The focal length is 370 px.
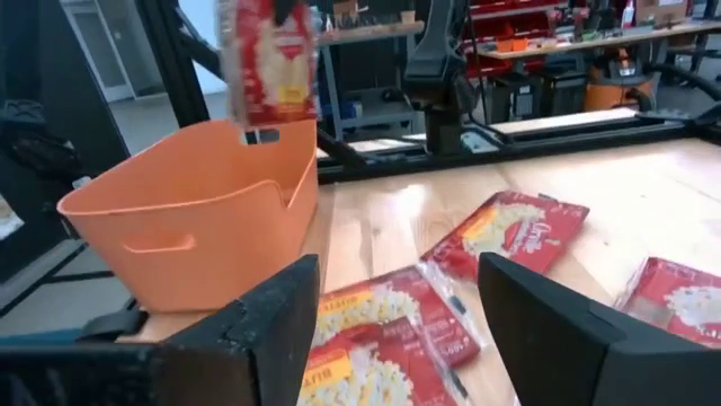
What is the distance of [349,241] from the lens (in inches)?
15.94

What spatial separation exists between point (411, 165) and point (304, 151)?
0.160 metres

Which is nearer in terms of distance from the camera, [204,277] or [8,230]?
[204,277]

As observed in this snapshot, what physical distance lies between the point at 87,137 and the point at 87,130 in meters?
0.049

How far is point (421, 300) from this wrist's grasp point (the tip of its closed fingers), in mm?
192

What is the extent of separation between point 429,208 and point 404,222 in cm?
4.5

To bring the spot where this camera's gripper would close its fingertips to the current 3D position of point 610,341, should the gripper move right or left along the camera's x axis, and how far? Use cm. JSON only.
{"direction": "right", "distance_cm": 2.9}

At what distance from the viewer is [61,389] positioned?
36mm

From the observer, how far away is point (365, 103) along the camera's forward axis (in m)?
3.005

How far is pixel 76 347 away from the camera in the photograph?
1.37 inches

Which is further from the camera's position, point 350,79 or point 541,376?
point 350,79

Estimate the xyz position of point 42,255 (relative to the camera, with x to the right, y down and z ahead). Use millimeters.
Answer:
(-1872, 298, 2105)

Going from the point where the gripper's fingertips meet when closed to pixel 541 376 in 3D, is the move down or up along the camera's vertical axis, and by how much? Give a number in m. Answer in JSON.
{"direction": "down", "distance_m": 0.017}

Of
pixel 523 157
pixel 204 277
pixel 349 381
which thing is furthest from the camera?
pixel 523 157

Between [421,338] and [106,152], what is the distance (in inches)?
125.39

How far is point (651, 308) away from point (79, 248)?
9.116 feet

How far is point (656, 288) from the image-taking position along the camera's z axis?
265 millimetres

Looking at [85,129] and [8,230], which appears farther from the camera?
[85,129]

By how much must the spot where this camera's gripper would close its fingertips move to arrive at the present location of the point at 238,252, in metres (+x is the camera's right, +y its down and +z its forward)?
(-0.109, 0.019, 0.180)

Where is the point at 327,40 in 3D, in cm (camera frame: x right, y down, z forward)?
(-21.8, -102.7, 226.8)

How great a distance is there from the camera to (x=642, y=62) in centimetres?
256.7

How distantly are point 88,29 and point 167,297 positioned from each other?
4822 mm

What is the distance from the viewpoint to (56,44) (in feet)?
7.913

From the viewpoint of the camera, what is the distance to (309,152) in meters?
0.487

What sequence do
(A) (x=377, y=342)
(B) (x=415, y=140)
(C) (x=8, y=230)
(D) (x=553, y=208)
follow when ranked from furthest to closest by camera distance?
1. (C) (x=8, y=230)
2. (B) (x=415, y=140)
3. (D) (x=553, y=208)
4. (A) (x=377, y=342)

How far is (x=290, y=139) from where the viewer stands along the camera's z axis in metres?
0.490

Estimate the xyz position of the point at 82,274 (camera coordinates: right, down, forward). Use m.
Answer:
(-1.525, 0.383, 1.965)
